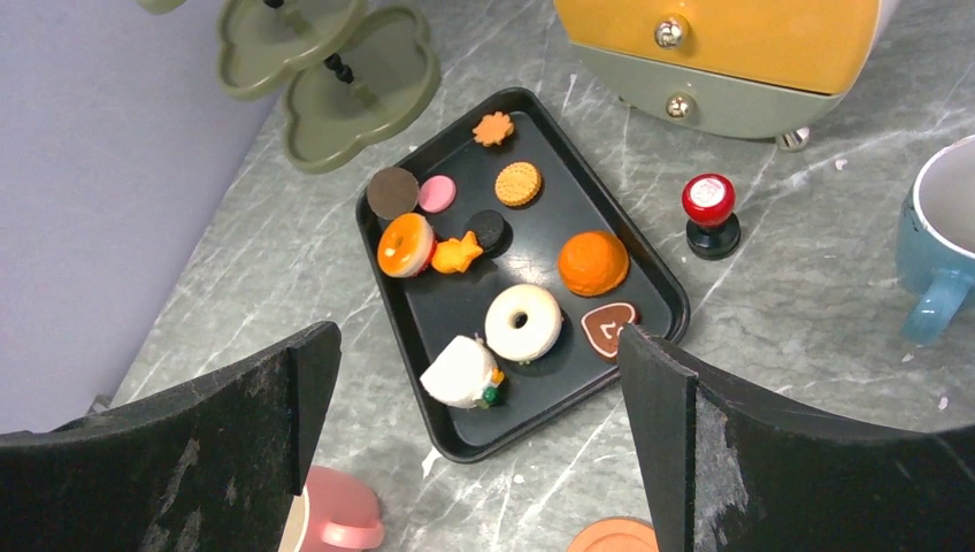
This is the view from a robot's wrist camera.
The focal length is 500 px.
Question: If this photo were flipped top-to-bottom, would the blue cup appear to the right or left of the orange cookie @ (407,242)?
Answer: right

Question: If the camera faces along -z, as in OpenGL, which would have the smaller z coordinate, the blue cup or the orange cookie?
Answer: the orange cookie

Question: With focus locked on the orange cookie, does the blue cup sit in front of the focus or behind the focus?
Answer: in front of the focus

Question: In a mirrored, selfie-style preview of this shot, which way from the blue cup is the orange cookie: left or right?
Answer: right

